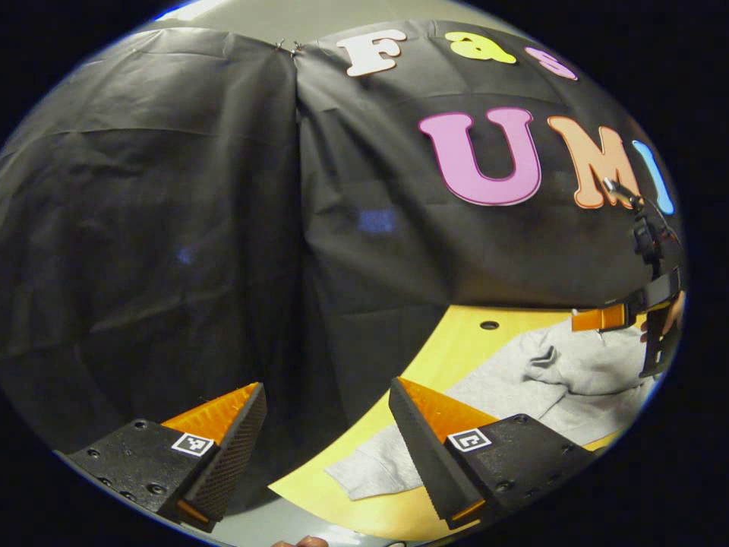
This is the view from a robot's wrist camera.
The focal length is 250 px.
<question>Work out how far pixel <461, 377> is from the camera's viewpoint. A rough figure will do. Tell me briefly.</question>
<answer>The estimated depth of pixel <461, 377> from the camera is 397 mm.</answer>
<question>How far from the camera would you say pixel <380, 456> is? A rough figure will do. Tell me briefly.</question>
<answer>Seen from the camera, pixel <380, 456> lies at a depth of 228 mm.</answer>
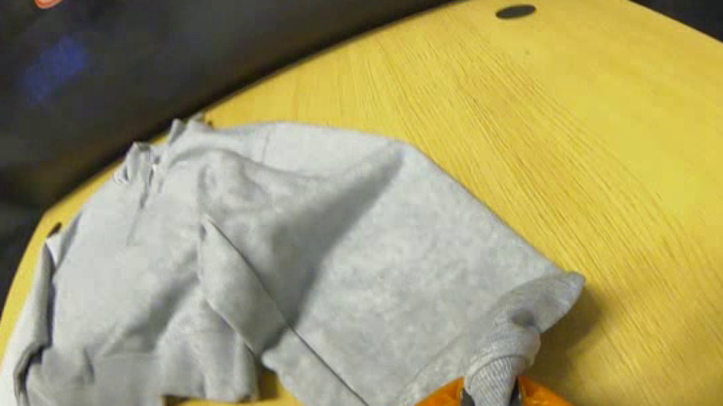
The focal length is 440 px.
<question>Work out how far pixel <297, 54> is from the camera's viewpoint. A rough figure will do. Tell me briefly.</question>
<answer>The estimated depth of pixel <297, 54> from the camera is 646 mm.</answer>
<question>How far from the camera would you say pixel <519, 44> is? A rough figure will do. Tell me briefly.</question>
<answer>Seen from the camera, pixel <519, 44> lies at a depth of 430 mm.</answer>
